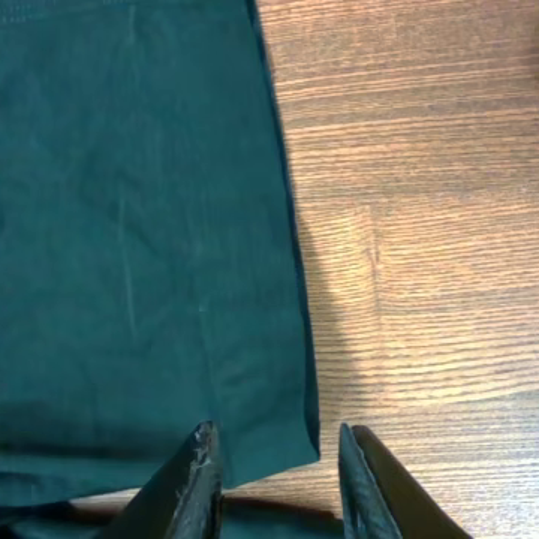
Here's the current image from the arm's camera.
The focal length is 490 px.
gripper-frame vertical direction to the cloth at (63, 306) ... down
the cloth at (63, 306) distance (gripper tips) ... 193 mm
